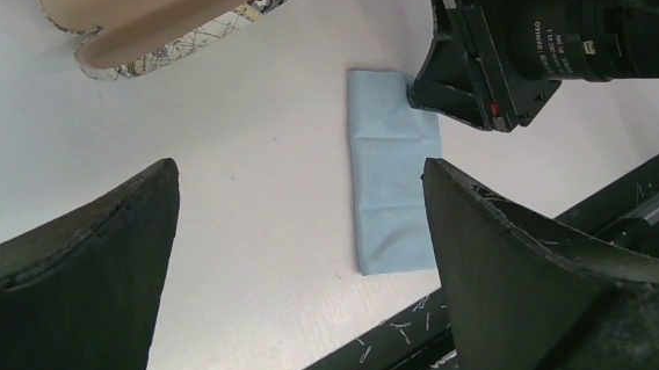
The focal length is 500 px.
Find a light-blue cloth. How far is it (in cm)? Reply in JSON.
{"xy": [395, 131], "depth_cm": 35.5}
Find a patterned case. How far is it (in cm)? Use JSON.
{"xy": [233, 20], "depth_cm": 27.1}
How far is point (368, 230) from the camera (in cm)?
32.9
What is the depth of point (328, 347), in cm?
30.4
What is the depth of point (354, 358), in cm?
30.9
